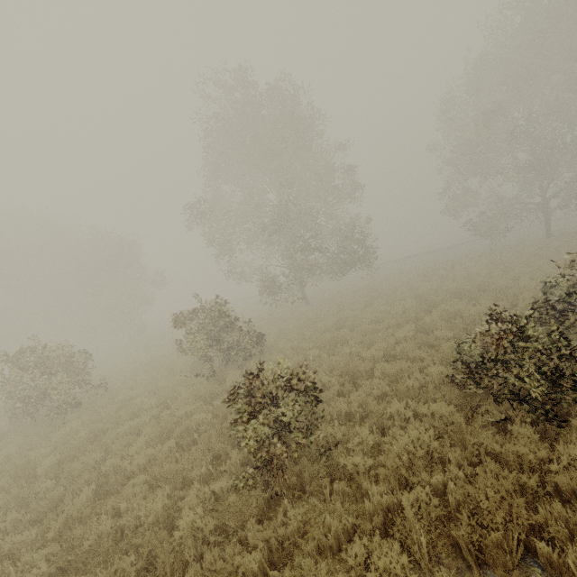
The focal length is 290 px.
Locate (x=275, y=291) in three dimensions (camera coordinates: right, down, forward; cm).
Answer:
(-93, 23, 2062)

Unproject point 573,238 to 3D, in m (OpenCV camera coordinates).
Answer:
(21.68, -3.80, 21.92)

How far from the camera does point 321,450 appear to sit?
5.65 meters

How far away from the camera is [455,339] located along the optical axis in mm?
9367

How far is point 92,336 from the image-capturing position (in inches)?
1131

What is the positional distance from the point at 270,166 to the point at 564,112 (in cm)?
2256

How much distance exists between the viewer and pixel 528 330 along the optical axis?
488cm

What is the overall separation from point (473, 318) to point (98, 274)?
32089mm

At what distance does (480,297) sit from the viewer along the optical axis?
1354cm

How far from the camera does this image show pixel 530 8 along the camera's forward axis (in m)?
20.1

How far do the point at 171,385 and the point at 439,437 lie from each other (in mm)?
10591

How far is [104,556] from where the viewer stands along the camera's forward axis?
4301mm

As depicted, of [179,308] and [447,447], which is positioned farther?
[179,308]

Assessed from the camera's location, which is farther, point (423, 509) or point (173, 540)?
point (173, 540)

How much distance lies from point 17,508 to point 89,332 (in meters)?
26.0

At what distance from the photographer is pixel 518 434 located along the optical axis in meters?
4.82

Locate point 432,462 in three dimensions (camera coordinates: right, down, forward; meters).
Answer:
(2.56, 3.10, 5.13)

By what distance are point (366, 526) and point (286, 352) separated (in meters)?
9.07

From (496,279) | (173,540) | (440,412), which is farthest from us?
(496,279)

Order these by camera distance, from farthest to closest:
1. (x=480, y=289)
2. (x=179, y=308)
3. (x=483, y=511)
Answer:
(x=179, y=308)
(x=480, y=289)
(x=483, y=511)

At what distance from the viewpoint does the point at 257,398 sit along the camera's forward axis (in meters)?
5.66

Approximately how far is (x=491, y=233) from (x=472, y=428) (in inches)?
1087

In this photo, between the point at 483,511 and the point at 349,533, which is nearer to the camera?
the point at 483,511
